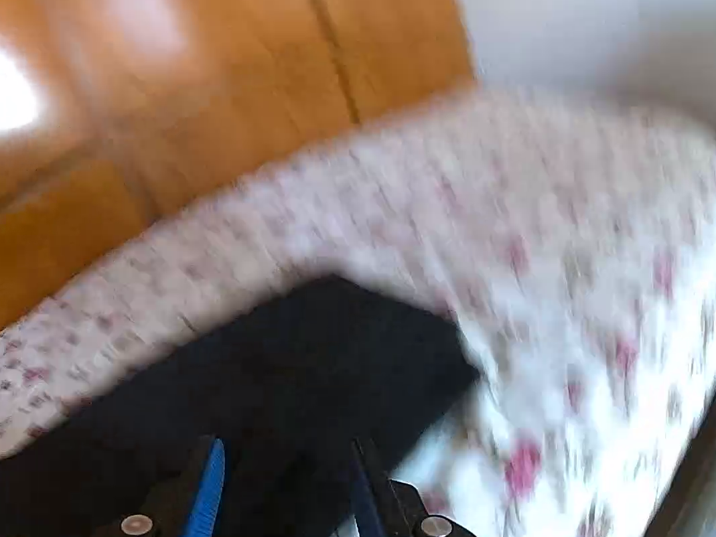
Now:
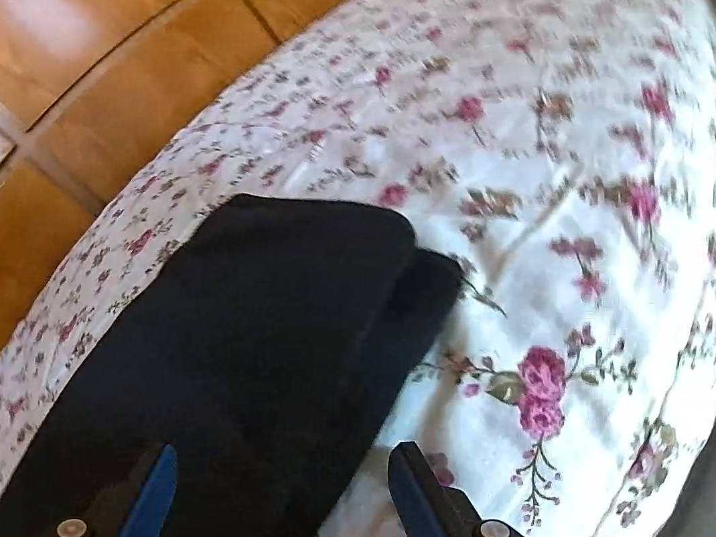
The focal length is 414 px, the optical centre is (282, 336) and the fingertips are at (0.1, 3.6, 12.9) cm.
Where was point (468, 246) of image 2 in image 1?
[492, 357]
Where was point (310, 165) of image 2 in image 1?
[373, 255]
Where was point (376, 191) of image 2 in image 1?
[428, 294]
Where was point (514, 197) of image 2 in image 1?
[532, 330]
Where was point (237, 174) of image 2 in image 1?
[305, 241]
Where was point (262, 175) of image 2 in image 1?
[329, 250]
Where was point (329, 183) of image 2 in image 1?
[390, 278]
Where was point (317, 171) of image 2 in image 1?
[379, 263]
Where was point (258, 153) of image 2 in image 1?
[327, 229]
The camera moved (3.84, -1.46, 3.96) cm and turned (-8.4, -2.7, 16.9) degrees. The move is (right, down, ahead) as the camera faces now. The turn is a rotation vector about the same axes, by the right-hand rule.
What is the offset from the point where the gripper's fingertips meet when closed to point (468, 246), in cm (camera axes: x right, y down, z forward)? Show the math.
Same point in image 1: (492, 357)
Lens distortion: too large to triangulate
Depth ≈ 14.4 cm
Right of the camera ≈ 7.1 cm
Down from the camera ≈ -3.5 cm
From the fingertips = (right, down, depth) - fingertips = (7.1, -3.5, 14.4) - (0.1, 3.6, 12.9) = (7.0, -7.1, 1.5) cm
Between the fingers? no
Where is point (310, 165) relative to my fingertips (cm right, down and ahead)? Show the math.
Same point in image 1: (373, 255)
Lens distortion: small
With the camera's turn undone = (373, 255) rotated by (8.4, 2.7, -16.9) degrees = (360, 162)
Shift in x = 360 - 310 = 50 px
Pixels from centre = 360 - 282 = 78 px
Depth = (focal length · move right - pixels from centre · move ahead) / shift = (414 · 3.84 - 78 · 3.96) / 50 = (1589.76 - 308.88) / 50 = 1280.88 / 50 = 25.6 cm
Right of the camera ≈ 1.9 cm
Down from the camera ≈ -11.3 cm
From the fingertips = (right, down, depth) - fingertips = (1.9, -11.3, 25.6) - (0.1, 3.6, 12.9) = (1.8, -14.9, 12.7) cm
Between the fingers? no
